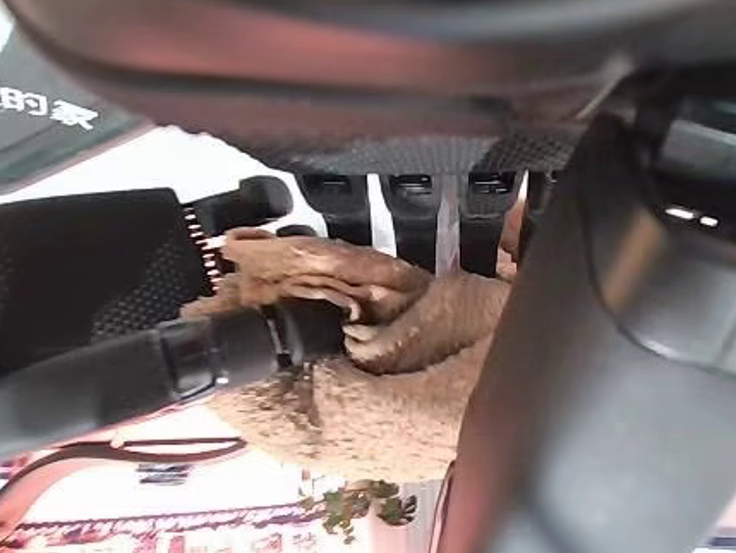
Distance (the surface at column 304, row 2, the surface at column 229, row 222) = 19 cm
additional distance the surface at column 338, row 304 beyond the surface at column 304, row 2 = 11 cm
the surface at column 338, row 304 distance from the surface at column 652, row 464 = 11 cm
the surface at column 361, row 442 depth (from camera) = 17 cm
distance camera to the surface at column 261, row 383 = 17 cm
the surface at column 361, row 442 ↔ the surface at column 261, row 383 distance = 4 cm
